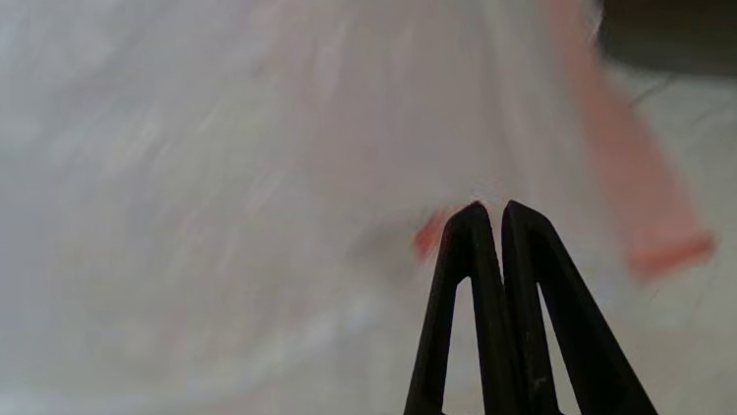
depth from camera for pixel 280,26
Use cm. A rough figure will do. About 29 cm.
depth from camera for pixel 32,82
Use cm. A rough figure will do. About 29 cm.
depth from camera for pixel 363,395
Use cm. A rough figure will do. About 33 cm.
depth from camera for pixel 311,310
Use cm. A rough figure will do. About 32 cm.
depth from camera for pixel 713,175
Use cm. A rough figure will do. About 31 cm.
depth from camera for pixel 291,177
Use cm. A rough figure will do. About 30 cm.
